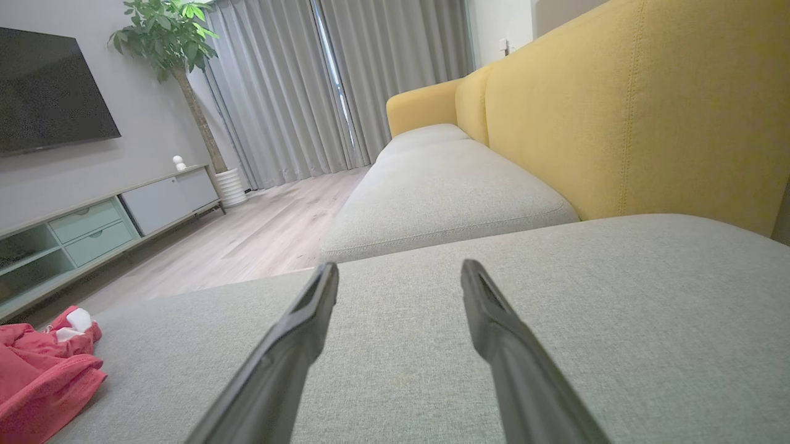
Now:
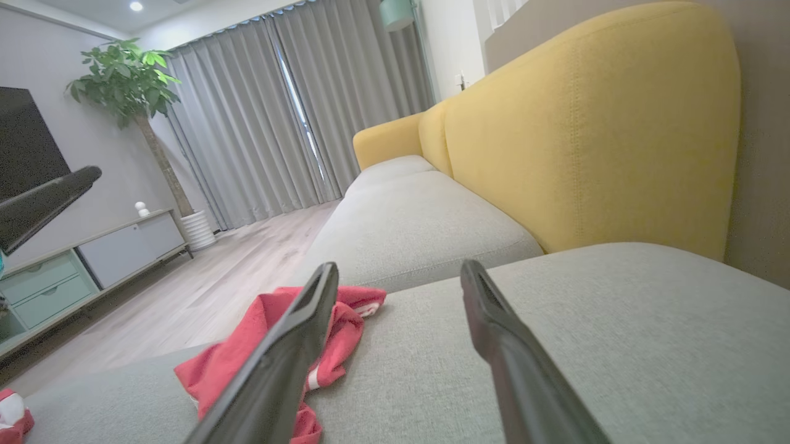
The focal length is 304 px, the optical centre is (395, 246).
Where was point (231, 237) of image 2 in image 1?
[262, 197]
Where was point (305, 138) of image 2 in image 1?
[338, 101]
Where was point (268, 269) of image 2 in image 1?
[298, 228]
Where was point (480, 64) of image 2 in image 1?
[528, 27]
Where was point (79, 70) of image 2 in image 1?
[122, 21]
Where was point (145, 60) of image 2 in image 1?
[185, 13]
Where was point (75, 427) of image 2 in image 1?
[141, 337]
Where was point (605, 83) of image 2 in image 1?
[669, 46]
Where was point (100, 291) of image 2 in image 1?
[141, 237]
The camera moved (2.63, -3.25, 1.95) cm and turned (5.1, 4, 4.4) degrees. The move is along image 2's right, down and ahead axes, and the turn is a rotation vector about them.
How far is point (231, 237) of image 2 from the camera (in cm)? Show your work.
Match in image 1: (262, 197)
Lens distortion: small
Without the rotation = (262, 197) rotated by (-5.1, -4, -4.4) degrees = (235, 235)
Disparity in x = 235 - 231 = 4 px, too small to triangulate
Depth ~ 320.1 cm
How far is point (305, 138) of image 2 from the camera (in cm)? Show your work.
Match in image 1: (338, 101)
Lens distortion: small
Without the rotation = (338, 101) rotated by (-5.1, -4, -4.4) degrees = (308, 136)
Disparity in x = 308 - 305 = 3 px, too small to triangulate
Depth ~ 348.2 cm
